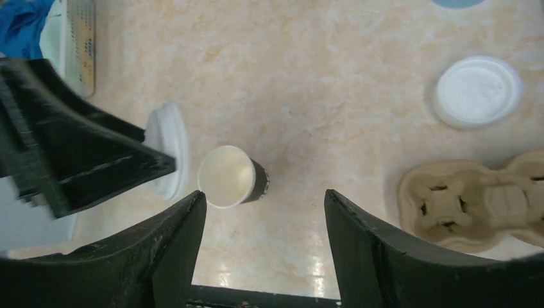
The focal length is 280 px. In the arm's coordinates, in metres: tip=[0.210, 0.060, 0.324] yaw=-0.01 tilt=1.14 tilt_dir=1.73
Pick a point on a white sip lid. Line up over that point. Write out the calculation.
White sip lid: pixel (480, 86)
Spot straight below the gripper: (335, 213)
Offset right in the picture: about 0.207 m
Offset up in the picture: about 0.162 m
Picture right, in the arm's axes = (cos(yaw), sin(yaw)) = (cos(-0.01), sin(-0.01)) = (1.000, -0.010)
Picture up, in the arm's axes = (-sin(yaw), cos(yaw)) = (0.010, 1.000)
Move = offset right * picture right + offset up * picture up = 0.207 * (1.000, -0.010) + 0.162 * (0.010, 1.000) = (0.209, 0.160) m
Target = tip + move = (0.210, 0.060) + (0.209, 0.160) = (0.419, 0.220) m
Distance to move = sqrt(0.209^2 + 0.160^2) = 0.263 m
Lined up before the move (within 0.02 m)? 0.263 >= 0.02, so no
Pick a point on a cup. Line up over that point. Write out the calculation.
Cup: pixel (233, 176)
Spot straight below the gripper: (335, 213)
Offset right in the picture: about -0.143 m
Offset up in the picture: about 0.055 m
Picture right, in the arm's axes = (cos(yaw), sin(yaw)) = (cos(-0.01), sin(-0.01)) = (1.000, -0.010)
Picture up, in the arm's axes = (-sin(yaw), cos(yaw)) = (0.010, 1.000)
Move = offset right * picture right + offset up * picture up = -0.143 * (1.000, -0.010) + 0.055 * (0.010, 1.000) = (-0.142, 0.056) m
Target = tip + move = (0.210, 0.060) + (-0.142, 0.056) = (0.068, 0.116) m
Distance to move = sqrt((-0.142)^2 + 0.056^2) = 0.153 m
Lined up before the move (within 0.02 m)? 0.153 >= 0.02, so no
